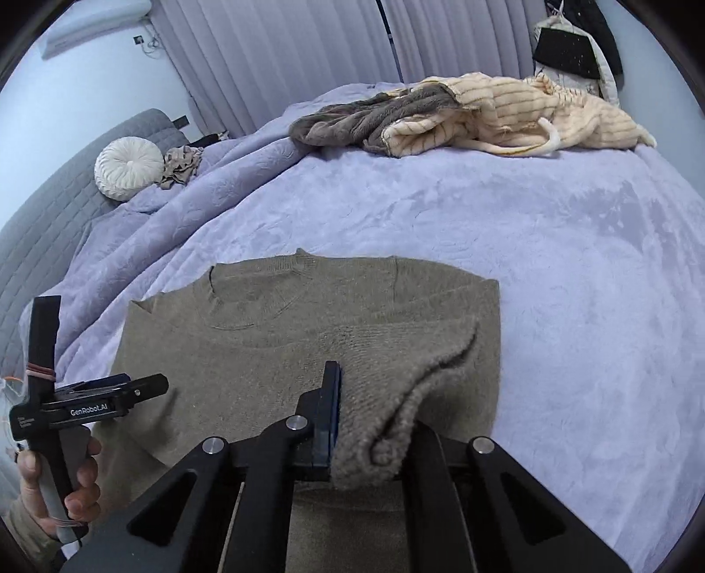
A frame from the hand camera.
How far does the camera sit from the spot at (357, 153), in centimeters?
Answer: 44.3cm
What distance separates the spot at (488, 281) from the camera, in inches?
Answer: 7.1in
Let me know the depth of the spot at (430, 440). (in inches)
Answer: 2.8in
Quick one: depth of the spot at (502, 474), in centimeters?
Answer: 5.3cm
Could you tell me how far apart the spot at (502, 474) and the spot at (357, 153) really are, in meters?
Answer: 0.503m
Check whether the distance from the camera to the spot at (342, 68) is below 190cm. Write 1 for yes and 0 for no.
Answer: 1
